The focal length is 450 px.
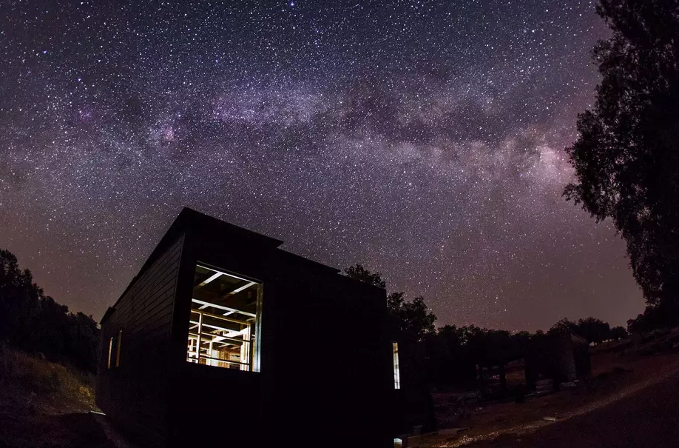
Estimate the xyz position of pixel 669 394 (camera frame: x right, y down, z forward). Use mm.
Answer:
(11381, 5868, 14798)

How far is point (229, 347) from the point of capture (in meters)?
19.4

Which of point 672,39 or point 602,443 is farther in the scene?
point 672,39

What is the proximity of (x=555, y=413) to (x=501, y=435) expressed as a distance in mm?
6213

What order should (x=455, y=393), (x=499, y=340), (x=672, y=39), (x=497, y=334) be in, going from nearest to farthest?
(x=672, y=39)
(x=455, y=393)
(x=499, y=340)
(x=497, y=334)

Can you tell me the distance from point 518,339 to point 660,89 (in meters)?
44.5

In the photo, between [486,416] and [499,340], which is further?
[499,340]

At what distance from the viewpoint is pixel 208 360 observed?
18.8 metres

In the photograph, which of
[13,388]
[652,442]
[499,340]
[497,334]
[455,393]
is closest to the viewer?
[652,442]

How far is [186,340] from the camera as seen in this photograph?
34.7 ft

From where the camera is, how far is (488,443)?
14465 millimetres

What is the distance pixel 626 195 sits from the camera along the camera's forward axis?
16202 millimetres

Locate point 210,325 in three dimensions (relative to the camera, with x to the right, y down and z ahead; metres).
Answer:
(-4.50, 3.57, 15.98)

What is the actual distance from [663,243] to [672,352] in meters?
21.8

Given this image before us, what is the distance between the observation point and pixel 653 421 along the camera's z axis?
41.1ft

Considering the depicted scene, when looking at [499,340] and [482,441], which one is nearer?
[482,441]

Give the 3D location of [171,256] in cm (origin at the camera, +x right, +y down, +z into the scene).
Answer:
(-440, 87, 1206)

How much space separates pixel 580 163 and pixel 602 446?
10.5m

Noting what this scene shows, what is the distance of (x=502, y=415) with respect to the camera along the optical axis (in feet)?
74.3

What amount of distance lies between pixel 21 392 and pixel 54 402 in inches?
59.5

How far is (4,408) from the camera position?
1522cm

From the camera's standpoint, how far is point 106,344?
884 inches

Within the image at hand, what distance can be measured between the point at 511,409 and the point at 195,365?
19.8 metres
